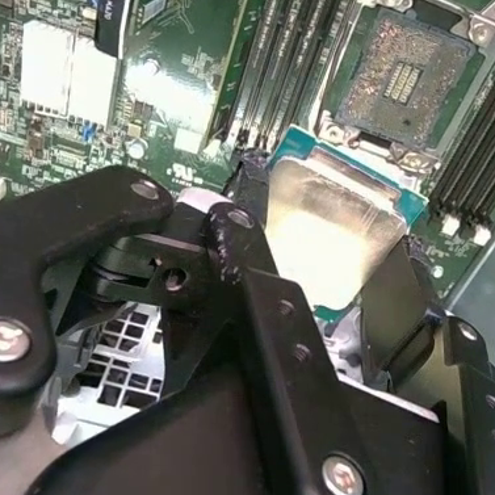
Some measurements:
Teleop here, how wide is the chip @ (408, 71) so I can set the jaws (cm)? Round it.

5 centimeters or so.

